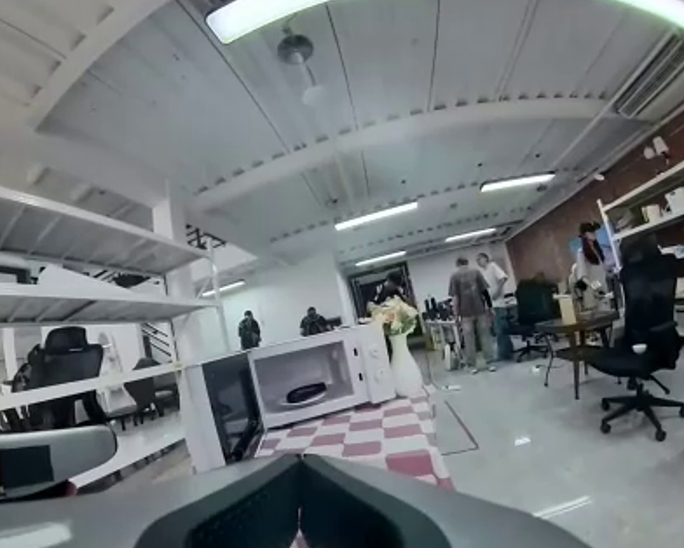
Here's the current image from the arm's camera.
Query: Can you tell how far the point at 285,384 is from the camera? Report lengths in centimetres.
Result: 93.6
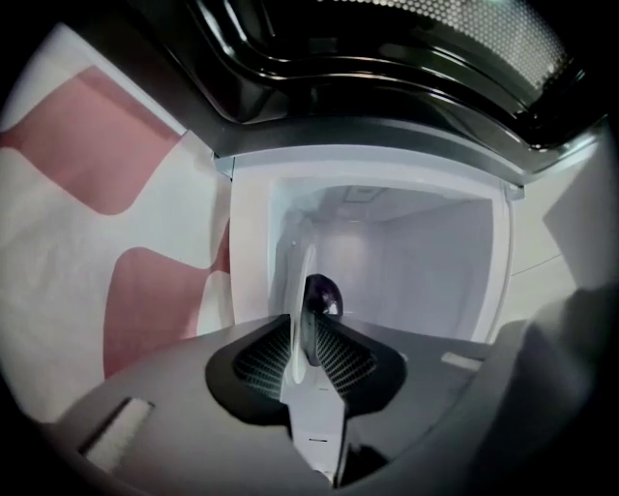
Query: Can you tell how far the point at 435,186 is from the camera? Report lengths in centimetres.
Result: 7.9
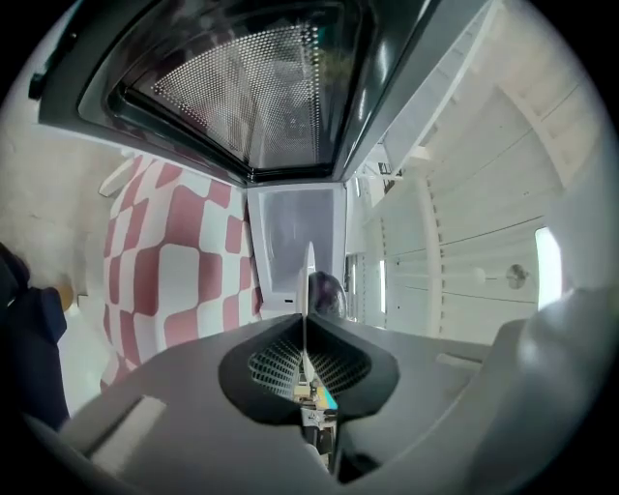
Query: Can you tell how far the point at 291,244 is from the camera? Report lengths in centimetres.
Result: 40.4
